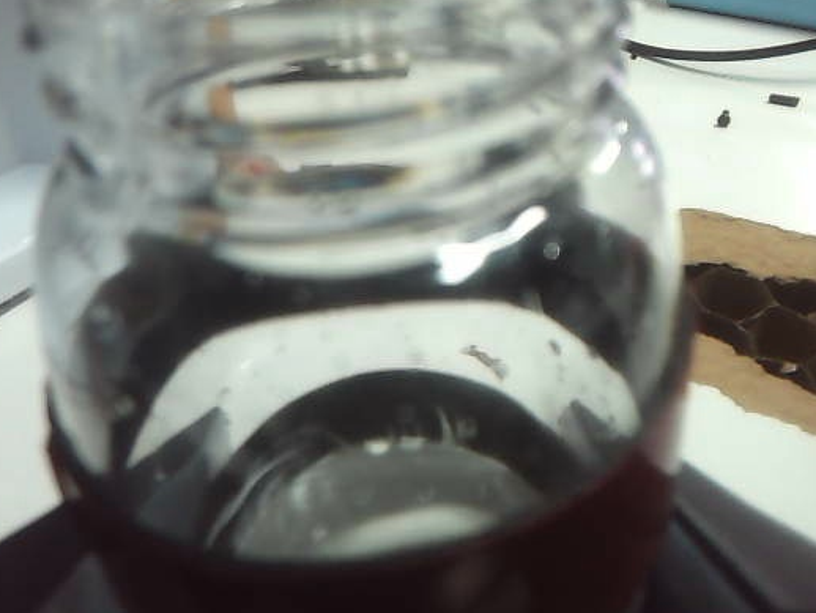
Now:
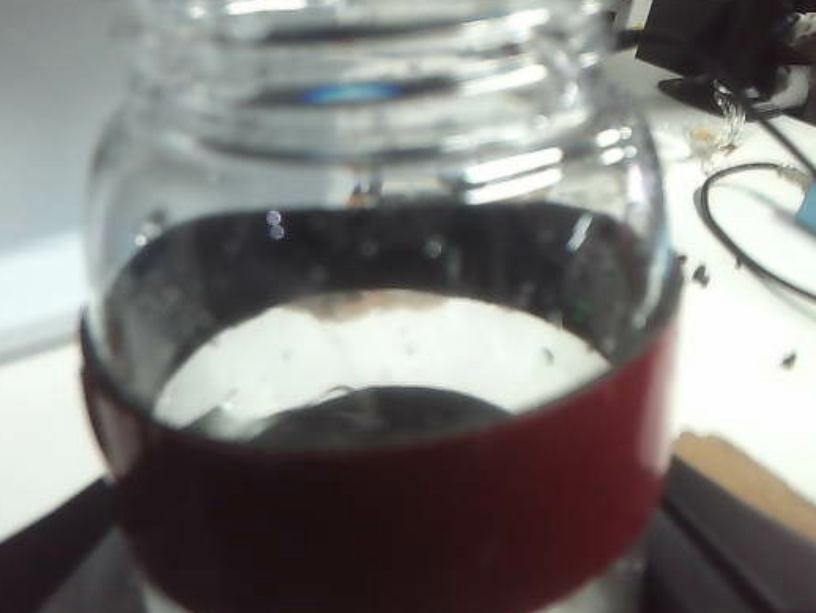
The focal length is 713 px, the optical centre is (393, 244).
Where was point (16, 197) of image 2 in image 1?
out of view
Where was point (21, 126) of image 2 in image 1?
out of view
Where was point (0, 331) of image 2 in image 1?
out of view
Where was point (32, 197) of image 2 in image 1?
out of view
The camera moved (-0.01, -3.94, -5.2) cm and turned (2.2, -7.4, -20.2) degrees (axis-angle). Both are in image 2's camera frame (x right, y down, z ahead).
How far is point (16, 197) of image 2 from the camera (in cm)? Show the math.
Match in image 1: out of view, so can't triangulate
Estimated depth: about 28.7 cm
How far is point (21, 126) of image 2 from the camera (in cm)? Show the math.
Match in image 1: out of view, so can't triangulate
Estimated depth: about 26.8 cm
